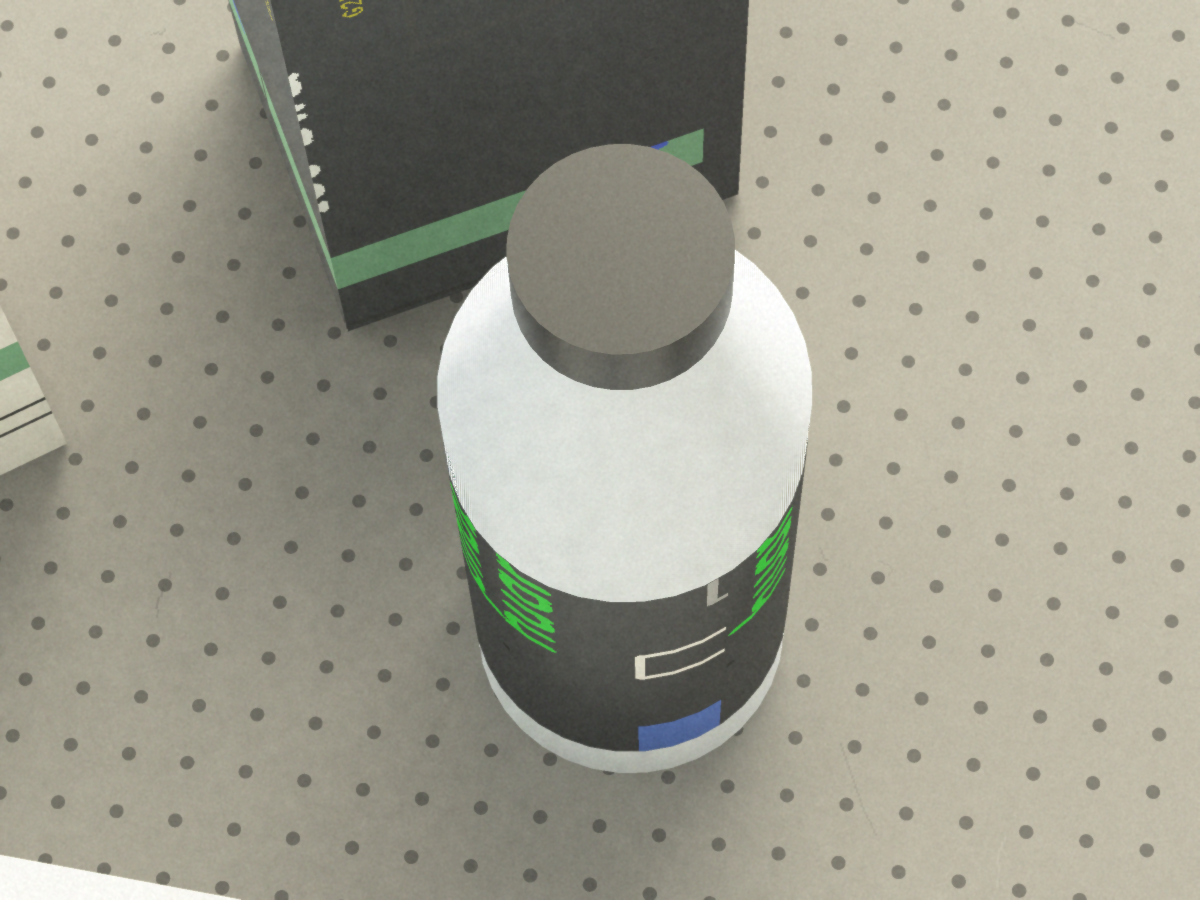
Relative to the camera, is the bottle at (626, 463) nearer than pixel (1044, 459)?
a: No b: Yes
b
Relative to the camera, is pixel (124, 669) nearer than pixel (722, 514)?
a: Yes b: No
b
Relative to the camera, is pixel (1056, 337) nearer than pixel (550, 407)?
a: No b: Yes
a
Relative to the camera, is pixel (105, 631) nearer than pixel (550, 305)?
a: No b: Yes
a
